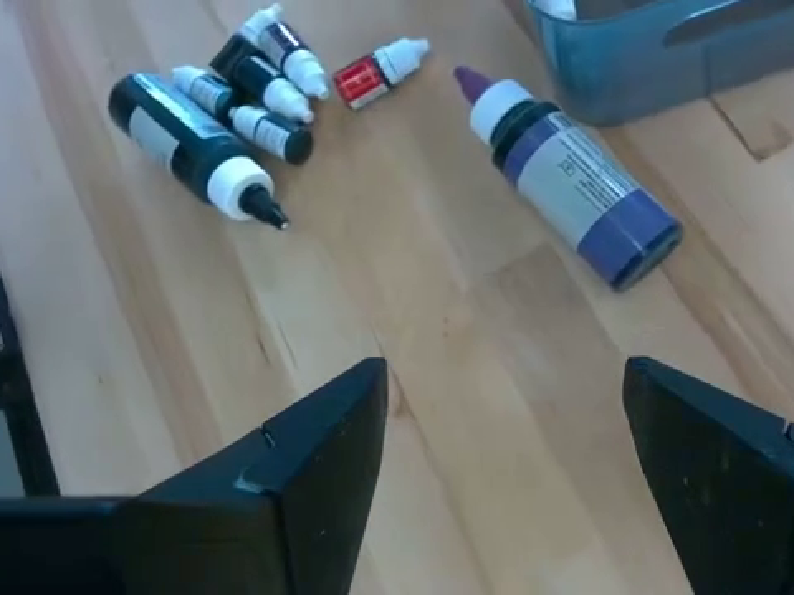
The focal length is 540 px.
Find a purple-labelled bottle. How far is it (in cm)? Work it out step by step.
Location: (578, 187)
Opposite edges: (526, 197), (587, 136)
Apparent span = sqrt((587 - 526)**2 + (197 - 136)**2) = 86 px
True span ~ 3.3 cm
Depth = focal length * true span / apparent span = 540 * 3.3 / 86 = 20.7 cm
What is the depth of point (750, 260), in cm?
21.1
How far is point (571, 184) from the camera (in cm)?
20.1
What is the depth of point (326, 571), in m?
0.07
